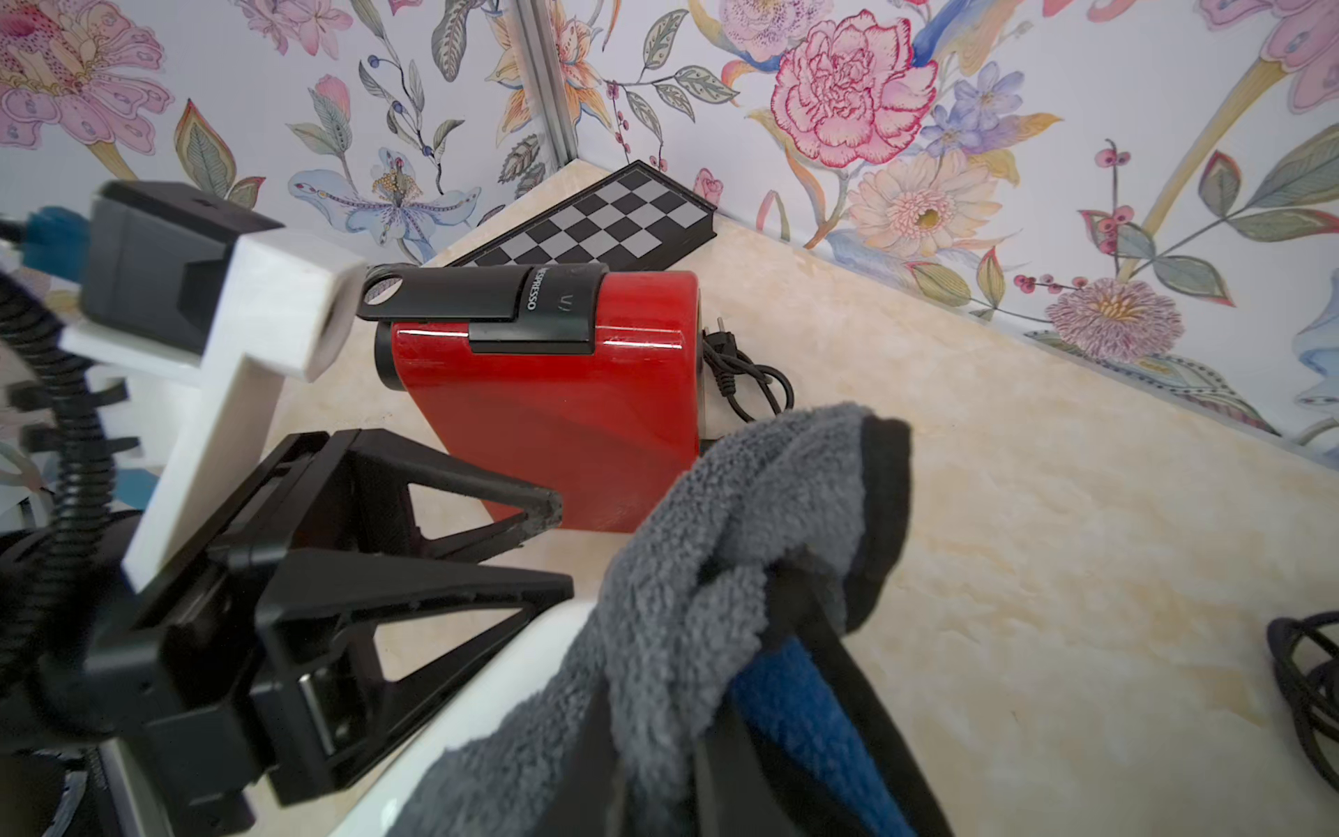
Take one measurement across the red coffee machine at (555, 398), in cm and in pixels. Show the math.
Real size ≈ 17.6 cm
Endpoints: (415, 401), (700, 396)
Apparent size = √((700 − 415)² + (401 − 396)²) = 285 px
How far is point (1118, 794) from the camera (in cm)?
27.4
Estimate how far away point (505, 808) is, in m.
0.07
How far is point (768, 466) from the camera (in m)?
0.09
